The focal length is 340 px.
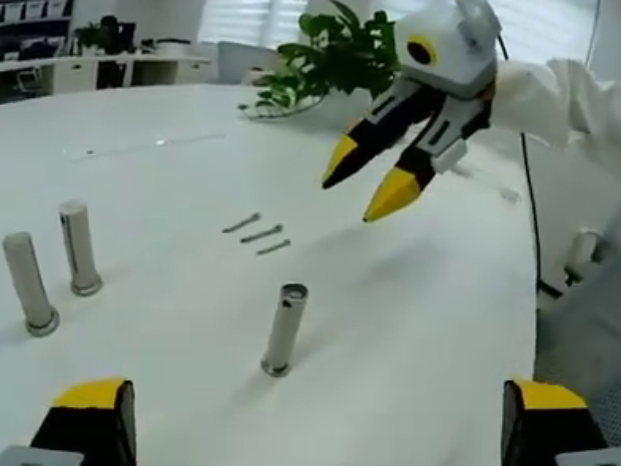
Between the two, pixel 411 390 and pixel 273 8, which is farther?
pixel 273 8

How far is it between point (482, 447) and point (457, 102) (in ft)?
0.837

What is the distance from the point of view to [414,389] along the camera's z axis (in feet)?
0.657

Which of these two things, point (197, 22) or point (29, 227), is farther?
point (197, 22)

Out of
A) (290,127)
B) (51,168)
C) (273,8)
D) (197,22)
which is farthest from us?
(197,22)

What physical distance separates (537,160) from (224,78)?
2047 mm

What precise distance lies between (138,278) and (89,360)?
0.084m

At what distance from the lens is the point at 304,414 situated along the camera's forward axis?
0.556 feet

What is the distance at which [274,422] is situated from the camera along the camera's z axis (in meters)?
0.161

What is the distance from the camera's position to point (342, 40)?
2.596ft

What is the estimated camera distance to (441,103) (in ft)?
0.831

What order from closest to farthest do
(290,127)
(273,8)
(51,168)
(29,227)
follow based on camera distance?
(29,227)
(51,168)
(290,127)
(273,8)

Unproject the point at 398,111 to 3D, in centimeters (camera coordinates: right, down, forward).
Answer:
(7.5, -10.4, 26.6)

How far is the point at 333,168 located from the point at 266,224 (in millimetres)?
103

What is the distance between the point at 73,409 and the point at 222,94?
113.1 cm

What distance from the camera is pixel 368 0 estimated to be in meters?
2.282

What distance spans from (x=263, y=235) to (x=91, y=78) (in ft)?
9.122

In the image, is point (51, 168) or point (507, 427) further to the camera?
point (51, 168)

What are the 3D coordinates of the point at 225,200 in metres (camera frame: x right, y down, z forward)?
(-0.096, -0.037, 0.371)

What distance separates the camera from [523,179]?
3.720ft

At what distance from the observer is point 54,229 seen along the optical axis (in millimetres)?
245

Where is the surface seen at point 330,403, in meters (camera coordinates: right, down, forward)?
(0.012, 0.100, 0.180)

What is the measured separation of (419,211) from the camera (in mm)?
487
